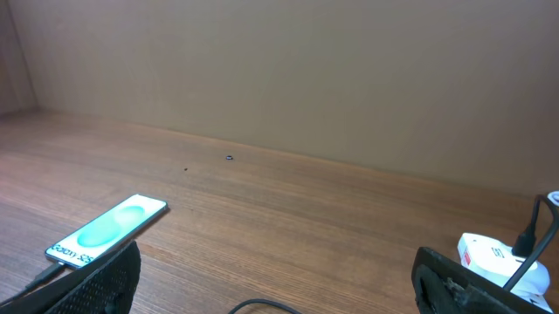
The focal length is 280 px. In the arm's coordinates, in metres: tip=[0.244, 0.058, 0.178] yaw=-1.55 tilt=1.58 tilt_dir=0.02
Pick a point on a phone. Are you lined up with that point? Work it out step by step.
Phone: pixel (115, 226)
Where the gripper would land if it went straight down: below the picture
Error right in the picture ≈ -0.208 m
Error up in the picture ≈ 0.234 m
Picture right, in the arm's axes = (cos(yaw), sin(yaw)) = (cos(-1.55), sin(-1.55)) = (0.021, -1.000)
Picture up, in the arm's axes = (-sin(yaw), cos(yaw)) = (1.000, 0.021)
Move = error right × picture right + error up × picture up = -0.208 × (0.021, -1.000) + 0.234 × (1.000, 0.021) = (0.230, 0.213) m
Target = tip + move = (0.244, 0.058) + (0.230, 0.213) = (0.474, 0.271) m
Distance to move = √(0.230² + 0.213²) = 0.313 m
Lined up (within 0.02 m)? 0.313 ≥ 0.02, so no
